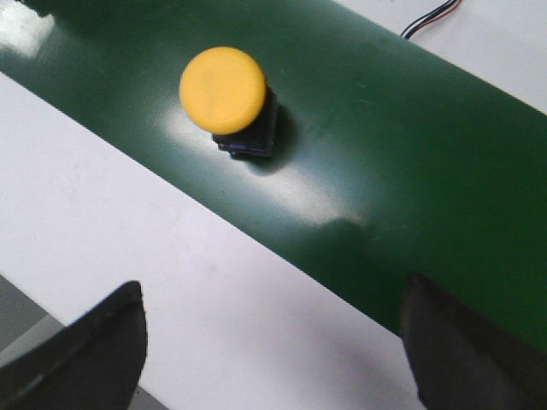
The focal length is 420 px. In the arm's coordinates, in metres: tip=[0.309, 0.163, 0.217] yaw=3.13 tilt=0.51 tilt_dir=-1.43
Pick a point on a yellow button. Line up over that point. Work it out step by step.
Yellow button: at (223, 83)
Going straight down, the gripper lands at: (302, 276)
Error right in the picture ≈ -0.027 m
Error up in the picture ≈ 0.090 m
Picture right, in the arm's axes = (cos(yaw), sin(yaw)) = (cos(3.13), sin(3.13)) = (-1.000, 0.012)
Picture up, in the arm's axes = (-sin(yaw), cos(yaw)) = (-0.012, -1.000)
Move = error right · picture right + error up · picture up = -0.027 · (-1.000, 0.012) + 0.090 · (-0.012, -1.000) = (0.026, -0.090) m
Goal = tip + move = (0.309, 0.163) + (0.026, -0.090) = (0.335, 0.073) m
Distance to move = √(0.026² + (-0.090)²) = 0.094 m
Lined up before moving (within 0.02 m)? 0.094 ≥ 0.02, so no
